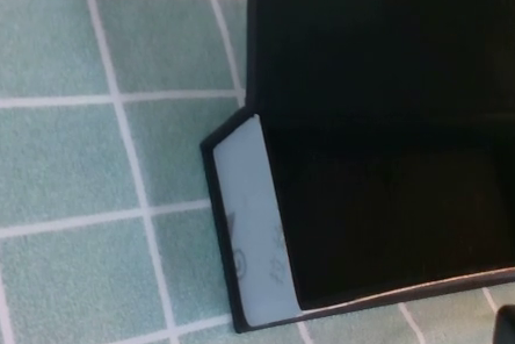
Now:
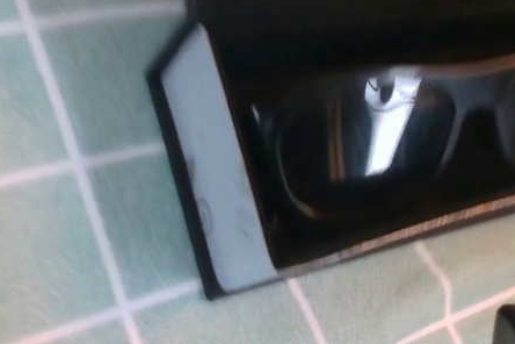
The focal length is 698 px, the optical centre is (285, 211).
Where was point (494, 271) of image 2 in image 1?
[460, 333]
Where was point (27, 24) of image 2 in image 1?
[114, 98]
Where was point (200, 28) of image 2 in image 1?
[255, 116]
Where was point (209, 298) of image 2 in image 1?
[237, 330]
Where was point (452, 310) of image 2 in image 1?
out of view
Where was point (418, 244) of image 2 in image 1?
[401, 305]
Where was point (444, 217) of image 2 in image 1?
[427, 284]
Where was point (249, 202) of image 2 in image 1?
[287, 254]
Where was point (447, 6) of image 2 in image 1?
[439, 118]
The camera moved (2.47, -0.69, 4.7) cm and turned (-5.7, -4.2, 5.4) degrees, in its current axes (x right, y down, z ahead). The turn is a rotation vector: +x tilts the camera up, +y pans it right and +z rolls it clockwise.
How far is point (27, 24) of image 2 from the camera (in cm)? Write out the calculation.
Match in image 1: (114, 98)
Lens distortion: small
With the camera's turn undone = (114, 98) rotated by (5.7, 4.2, -5.4) degrees = (151, 42)
Parallax in x = 151 - 27 = 124 px
Pixels from centre = 151 - 285 = -134 px
Depth = (focal length * move right - pixels from centre * move ahead) / parallax = (698 * 2.47 - (-134) * 4.7) / 124 = (1724.06 - (-629.8)) / 124 = 2353.86 / 124 = 19.0 cm
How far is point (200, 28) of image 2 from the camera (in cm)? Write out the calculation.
Match in image 1: (255, 116)
Lens distortion: small
With the camera's turn undone = (255, 116) rotated by (5.7, 4.2, -5.4) degrees = (294, 45)
Parallax in x = 294 - 200 = 94 px
Pixels from centre = 294 - 285 = 9 px
Depth = (focal length * move right - pixels from centre * move ahead) / parallax = (698 * 2.47 - 9 * 4.7) / 94 = (1724.06 - 42.3) / 94 = 1681.76 / 94 = 17.9 cm
